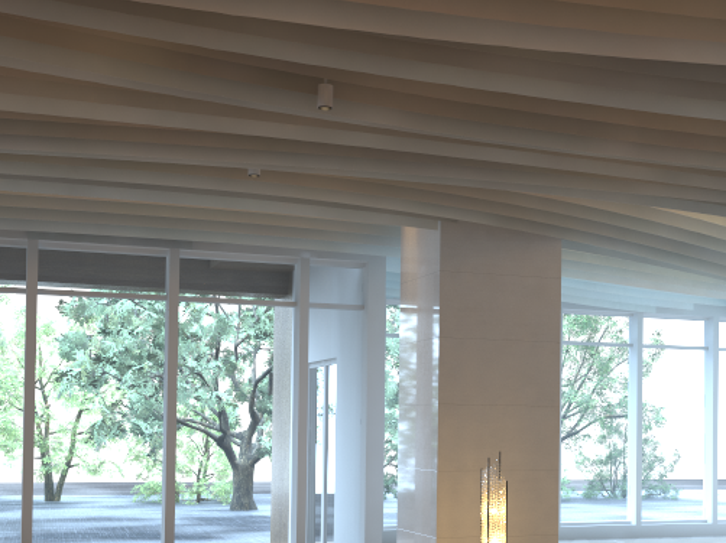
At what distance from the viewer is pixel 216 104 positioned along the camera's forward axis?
27.5ft

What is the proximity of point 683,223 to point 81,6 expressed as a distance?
26.6 ft

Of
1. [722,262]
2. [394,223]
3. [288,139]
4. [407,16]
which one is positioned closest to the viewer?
[407,16]

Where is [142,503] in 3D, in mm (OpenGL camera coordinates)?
(-2299, -2445, -13744)

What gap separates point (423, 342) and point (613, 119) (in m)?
4.50

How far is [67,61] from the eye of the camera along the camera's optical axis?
712cm

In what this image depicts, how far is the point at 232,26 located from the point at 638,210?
6.76 metres

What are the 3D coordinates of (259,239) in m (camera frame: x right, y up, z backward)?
(-1.04, 0.32, -13.49)

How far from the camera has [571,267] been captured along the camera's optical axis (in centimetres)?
1527

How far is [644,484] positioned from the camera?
1954 cm

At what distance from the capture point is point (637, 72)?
7353mm

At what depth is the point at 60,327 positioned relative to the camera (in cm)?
1375

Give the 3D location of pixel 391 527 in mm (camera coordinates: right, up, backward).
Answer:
(387, -3678, -18302)

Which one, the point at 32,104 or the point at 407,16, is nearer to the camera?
the point at 407,16

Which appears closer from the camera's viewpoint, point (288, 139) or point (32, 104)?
point (32, 104)

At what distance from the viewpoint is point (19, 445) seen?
13.5m

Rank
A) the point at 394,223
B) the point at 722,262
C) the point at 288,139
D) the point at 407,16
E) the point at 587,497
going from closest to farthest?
the point at 407,16 < the point at 288,139 < the point at 394,223 < the point at 722,262 < the point at 587,497

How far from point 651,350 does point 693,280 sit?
322 centimetres

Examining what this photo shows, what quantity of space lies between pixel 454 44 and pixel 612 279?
9389mm

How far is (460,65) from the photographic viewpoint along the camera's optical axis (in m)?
7.04

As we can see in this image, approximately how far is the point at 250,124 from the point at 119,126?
118 cm

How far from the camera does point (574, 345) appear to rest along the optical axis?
19.5 meters

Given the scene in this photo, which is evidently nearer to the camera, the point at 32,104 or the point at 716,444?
the point at 32,104
